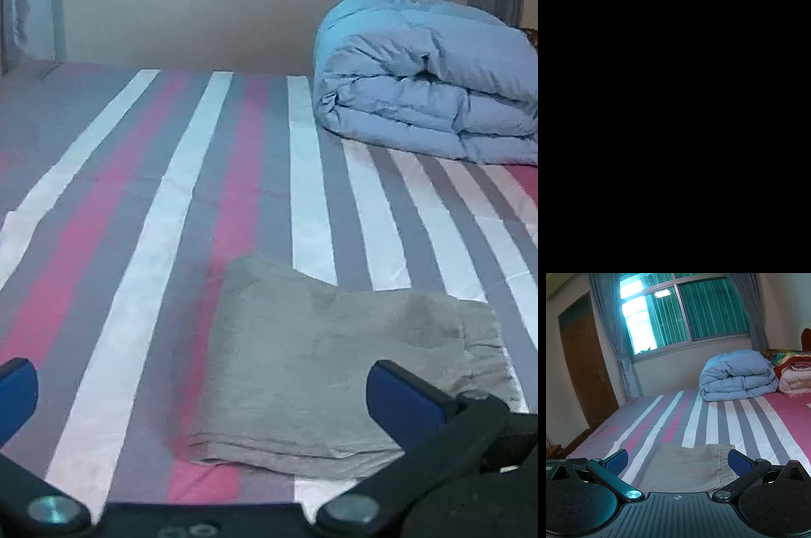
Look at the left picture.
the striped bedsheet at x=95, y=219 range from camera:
25.3 inches
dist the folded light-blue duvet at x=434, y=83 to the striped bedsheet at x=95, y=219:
27.9 inches
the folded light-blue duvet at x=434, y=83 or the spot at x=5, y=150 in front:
the spot at x=5, y=150
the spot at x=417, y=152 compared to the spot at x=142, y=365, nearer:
the spot at x=142, y=365
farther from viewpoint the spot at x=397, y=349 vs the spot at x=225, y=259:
the spot at x=225, y=259
